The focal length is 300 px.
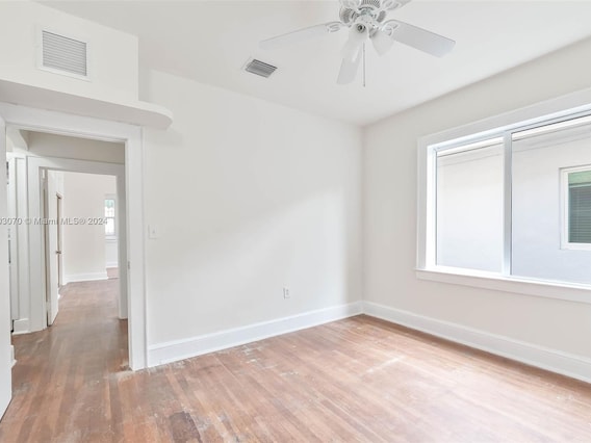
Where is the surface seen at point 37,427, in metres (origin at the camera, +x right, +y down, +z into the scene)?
(-1.62, 1.30, 1.94)

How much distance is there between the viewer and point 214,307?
122 inches

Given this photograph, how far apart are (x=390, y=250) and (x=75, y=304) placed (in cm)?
516

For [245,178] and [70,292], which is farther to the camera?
[70,292]

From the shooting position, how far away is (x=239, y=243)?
3281 mm

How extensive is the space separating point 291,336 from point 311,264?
906 millimetres

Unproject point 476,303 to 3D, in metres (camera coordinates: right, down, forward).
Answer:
(1.88, 0.85, 3.01)

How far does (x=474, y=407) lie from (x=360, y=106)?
3.16m

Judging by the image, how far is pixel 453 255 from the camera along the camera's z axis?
3.48 meters

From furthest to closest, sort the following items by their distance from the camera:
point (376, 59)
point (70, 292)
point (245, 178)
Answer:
1. point (70, 292)
2. point (245, 178)
3. point (376, 59)

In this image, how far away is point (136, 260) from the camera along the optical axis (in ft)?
8.90

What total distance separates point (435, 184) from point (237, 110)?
247cm

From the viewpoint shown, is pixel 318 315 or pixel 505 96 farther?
pixel 318 315

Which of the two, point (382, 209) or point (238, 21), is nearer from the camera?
point (238, 21)

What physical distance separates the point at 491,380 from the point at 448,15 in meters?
2.79

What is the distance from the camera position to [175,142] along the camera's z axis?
2.90 m

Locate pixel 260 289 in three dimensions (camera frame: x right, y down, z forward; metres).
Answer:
(-0.39, 0.78, 3.41)

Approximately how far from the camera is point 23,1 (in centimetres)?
197

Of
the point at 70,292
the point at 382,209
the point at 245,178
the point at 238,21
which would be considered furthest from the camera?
the point at 70,292

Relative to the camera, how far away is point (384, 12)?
1.62 metres

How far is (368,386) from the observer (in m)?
2.33

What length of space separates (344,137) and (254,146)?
1.46m

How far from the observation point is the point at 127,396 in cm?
227
